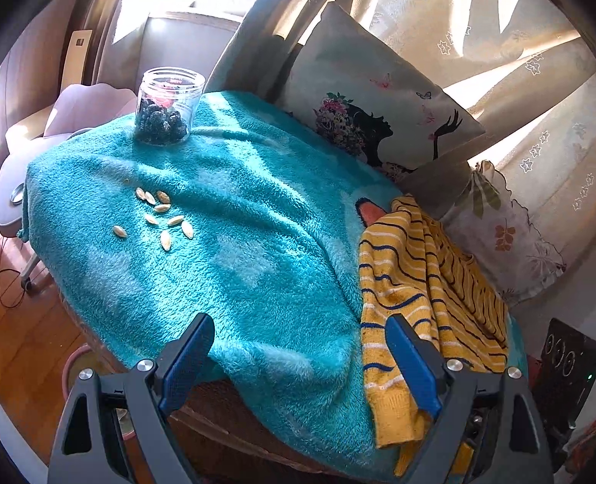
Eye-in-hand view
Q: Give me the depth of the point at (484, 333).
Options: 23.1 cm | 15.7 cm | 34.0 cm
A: 34.0 cm
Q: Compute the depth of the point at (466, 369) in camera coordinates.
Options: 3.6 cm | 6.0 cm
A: 6.0 cm
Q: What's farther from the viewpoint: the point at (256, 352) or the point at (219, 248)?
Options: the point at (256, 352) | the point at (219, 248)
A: the point at (219, 248)
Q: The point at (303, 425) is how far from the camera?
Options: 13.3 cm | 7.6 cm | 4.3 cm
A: 13.3 cm
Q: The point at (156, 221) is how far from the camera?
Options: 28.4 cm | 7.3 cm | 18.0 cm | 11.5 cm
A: 18.0 cm
